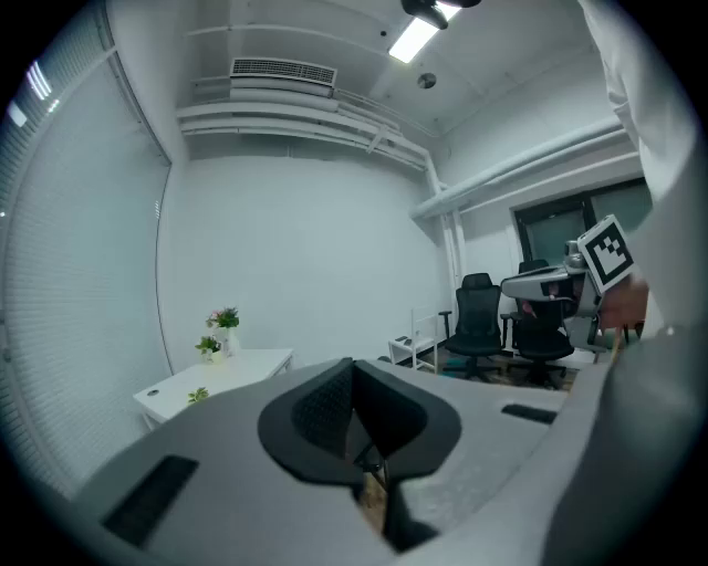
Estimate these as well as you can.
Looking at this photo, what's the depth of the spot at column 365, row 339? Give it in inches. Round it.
Close to 71 in.
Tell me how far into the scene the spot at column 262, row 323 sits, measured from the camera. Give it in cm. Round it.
138 cm or so.
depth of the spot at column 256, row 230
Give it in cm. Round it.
Approximately 139 cm.
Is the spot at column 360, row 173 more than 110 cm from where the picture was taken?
yes
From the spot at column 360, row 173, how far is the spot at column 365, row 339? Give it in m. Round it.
About 2.04 m apart.
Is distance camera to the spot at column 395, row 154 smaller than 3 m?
yes
